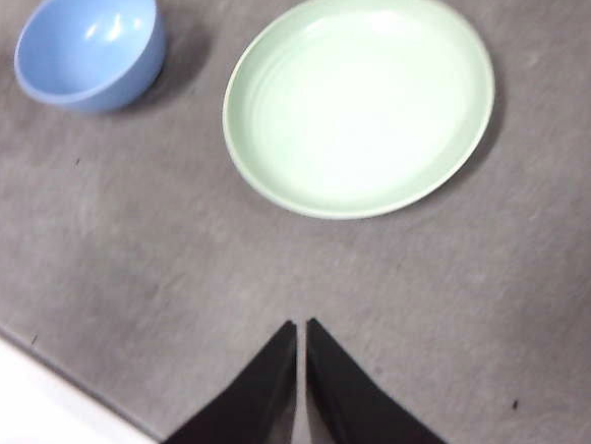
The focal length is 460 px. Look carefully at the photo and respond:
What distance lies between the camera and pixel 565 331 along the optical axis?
279 millimetres

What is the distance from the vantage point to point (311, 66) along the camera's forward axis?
15.21 inches

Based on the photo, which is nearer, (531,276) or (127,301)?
(531,276)

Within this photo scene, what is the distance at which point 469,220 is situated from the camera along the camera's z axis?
315mm

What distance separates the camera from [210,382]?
31.8cm

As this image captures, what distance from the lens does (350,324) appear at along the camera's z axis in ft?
1.015

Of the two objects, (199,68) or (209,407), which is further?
(199,68)

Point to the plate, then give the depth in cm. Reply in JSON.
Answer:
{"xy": [359, 98], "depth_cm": 36.7}

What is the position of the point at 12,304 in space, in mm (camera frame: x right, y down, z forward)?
(-231, 68, 378)

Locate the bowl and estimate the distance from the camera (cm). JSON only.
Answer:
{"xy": [93, 42], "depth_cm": 45.2}

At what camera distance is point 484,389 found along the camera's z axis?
27.8cm

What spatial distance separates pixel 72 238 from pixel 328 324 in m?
0.228

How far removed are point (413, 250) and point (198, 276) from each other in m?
0.160

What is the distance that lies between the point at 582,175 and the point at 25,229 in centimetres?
43.8

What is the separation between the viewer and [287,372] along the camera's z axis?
9.4cm

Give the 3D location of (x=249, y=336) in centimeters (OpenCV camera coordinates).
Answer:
(-3.2, 8.1, 32.3)

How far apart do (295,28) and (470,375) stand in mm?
298

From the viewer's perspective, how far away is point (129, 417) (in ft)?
1.061

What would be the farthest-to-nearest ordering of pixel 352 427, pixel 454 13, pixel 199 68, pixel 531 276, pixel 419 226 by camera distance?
pixel 199 68
pixel 454 13
pixel 419 226
pixel 531 276
pixel 352 427
